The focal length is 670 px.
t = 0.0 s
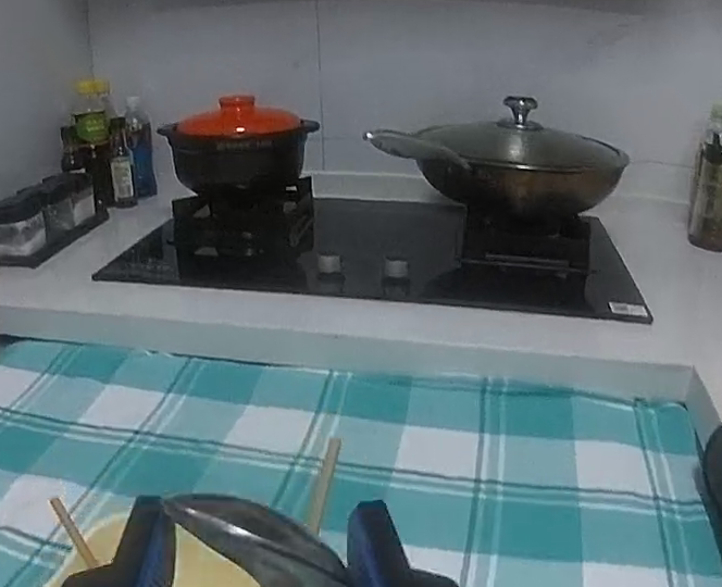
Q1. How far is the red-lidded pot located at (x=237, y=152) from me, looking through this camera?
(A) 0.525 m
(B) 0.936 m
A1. (B) 0.936 m

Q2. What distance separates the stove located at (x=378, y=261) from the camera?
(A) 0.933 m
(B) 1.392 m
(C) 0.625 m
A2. (A) 0.933 m

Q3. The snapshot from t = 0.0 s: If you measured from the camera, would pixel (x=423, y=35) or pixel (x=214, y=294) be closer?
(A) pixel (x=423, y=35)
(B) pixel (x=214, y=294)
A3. (B) pixel (x=214, y=294)

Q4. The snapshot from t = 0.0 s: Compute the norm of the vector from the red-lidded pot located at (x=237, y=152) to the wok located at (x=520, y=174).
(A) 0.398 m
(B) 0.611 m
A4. (A) 0.398 m

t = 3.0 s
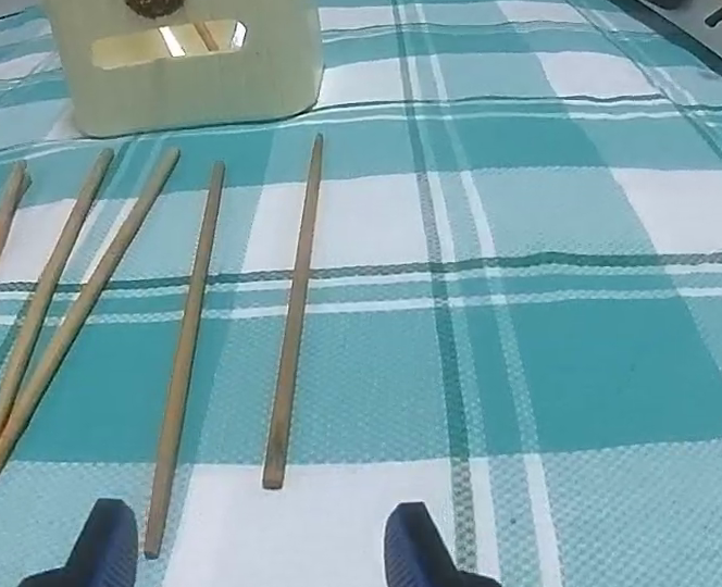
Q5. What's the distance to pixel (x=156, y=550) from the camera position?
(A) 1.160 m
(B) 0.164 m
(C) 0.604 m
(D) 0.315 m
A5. (B) 0.164 m

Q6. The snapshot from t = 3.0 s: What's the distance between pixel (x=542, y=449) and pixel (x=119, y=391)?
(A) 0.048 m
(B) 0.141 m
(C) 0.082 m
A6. (B) 0.141 m

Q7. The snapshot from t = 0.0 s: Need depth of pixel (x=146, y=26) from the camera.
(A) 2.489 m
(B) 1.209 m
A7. (B) 1.209 m

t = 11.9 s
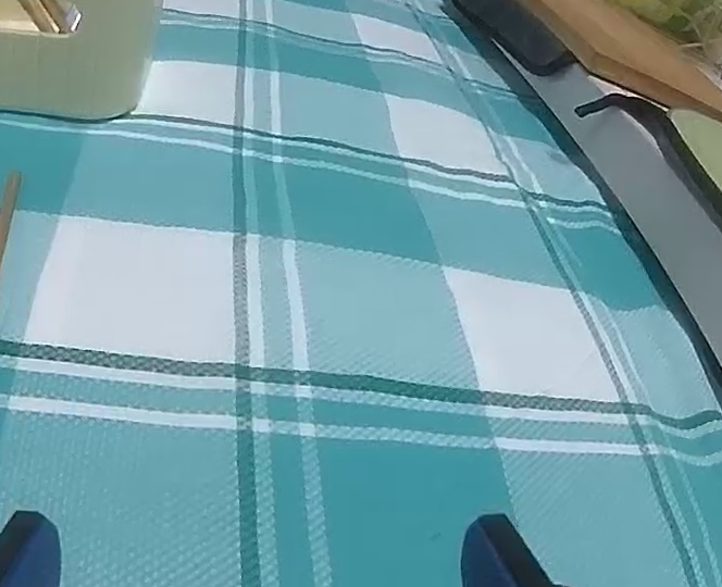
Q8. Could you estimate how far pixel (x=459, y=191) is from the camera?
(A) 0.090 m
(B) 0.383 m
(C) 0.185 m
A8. (B) 0.383 m

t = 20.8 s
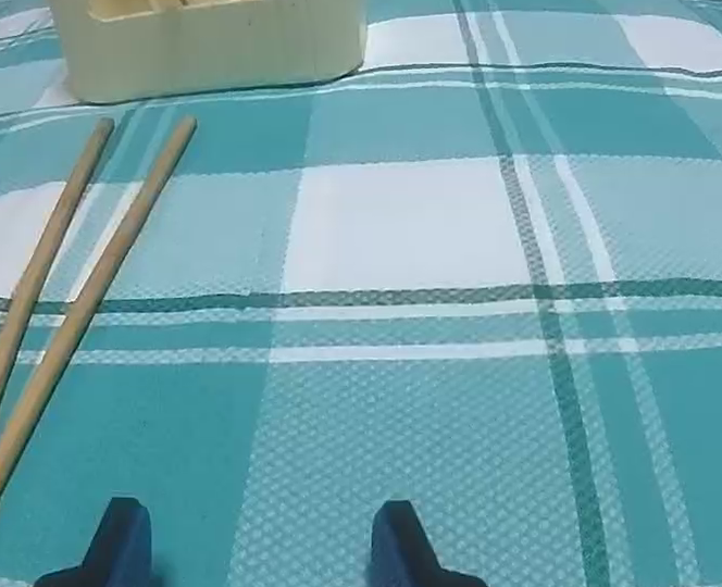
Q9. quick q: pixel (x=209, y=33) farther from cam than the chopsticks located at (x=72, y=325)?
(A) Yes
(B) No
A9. (A) Yes

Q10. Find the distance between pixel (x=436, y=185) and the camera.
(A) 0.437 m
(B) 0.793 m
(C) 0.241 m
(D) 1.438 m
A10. (C) 0.241 m

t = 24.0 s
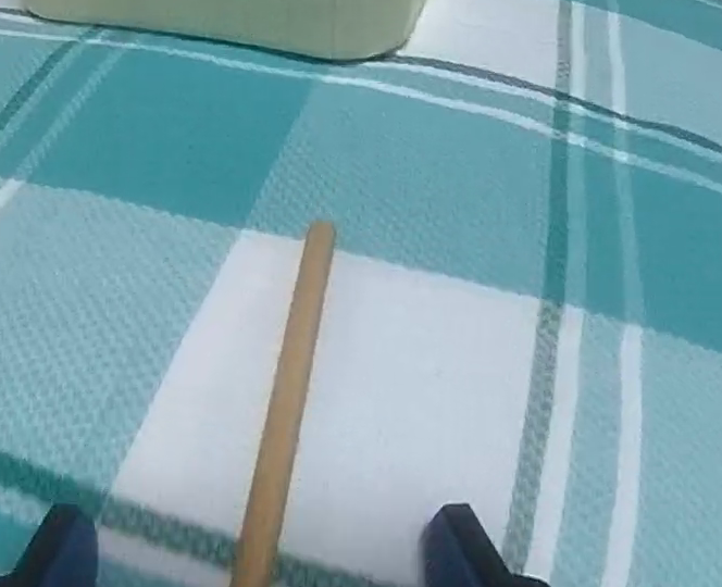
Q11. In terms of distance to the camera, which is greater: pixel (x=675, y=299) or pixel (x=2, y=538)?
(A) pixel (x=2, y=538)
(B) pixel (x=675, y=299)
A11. (B) pixel (x=675, y=299)

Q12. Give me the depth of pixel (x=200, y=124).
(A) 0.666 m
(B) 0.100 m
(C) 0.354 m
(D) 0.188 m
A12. (D) 0.188 m

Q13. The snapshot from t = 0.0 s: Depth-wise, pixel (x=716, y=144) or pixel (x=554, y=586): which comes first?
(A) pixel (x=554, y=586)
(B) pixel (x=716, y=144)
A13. (A) pixel (x=554, y=586)

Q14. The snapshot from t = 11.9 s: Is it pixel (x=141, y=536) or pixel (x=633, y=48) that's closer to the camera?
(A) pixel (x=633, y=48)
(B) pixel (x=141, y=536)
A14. (B) pixel (x=141, y=536)

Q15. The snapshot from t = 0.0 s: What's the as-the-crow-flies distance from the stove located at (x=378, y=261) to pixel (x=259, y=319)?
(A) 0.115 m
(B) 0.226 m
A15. (B) 0.226 m

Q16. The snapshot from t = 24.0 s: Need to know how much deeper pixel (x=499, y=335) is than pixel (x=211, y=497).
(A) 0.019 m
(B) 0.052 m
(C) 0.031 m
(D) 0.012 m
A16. (C) 0.031 m

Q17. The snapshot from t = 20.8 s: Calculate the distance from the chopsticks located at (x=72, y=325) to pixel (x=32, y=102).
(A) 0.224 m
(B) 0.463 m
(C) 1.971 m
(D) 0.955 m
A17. (A) 0.224 m

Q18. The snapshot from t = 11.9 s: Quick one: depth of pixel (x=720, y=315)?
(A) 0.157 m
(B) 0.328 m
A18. (B) 0.328 m

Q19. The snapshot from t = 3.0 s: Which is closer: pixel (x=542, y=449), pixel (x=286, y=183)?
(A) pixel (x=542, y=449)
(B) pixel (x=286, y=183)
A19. (A) pixel (x=542, y=449)

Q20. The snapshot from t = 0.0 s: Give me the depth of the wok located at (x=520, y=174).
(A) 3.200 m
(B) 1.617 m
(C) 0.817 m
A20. (C) 0.817 m

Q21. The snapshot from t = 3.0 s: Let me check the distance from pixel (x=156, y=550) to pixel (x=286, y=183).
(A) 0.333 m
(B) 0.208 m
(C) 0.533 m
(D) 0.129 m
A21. (B) 0.208 m

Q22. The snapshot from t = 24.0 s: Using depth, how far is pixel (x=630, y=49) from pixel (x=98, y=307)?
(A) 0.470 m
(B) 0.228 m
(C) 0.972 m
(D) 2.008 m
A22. (B) 0.228 m

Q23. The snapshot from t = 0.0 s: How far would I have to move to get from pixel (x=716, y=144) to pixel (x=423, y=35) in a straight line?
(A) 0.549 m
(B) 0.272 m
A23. (A) 0.549 m

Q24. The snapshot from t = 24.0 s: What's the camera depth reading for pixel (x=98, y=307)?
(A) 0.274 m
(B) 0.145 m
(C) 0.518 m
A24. (B) 0.145 m

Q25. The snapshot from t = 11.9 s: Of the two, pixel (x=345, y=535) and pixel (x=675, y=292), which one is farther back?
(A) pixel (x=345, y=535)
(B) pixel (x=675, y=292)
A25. (B) pixel (x=675, y=292)

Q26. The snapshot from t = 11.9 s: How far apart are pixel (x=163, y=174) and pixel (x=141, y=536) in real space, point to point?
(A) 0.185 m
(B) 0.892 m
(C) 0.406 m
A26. (A) 0.185 m

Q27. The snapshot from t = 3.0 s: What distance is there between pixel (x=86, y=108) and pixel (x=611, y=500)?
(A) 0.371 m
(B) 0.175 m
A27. (A) 0.371 m

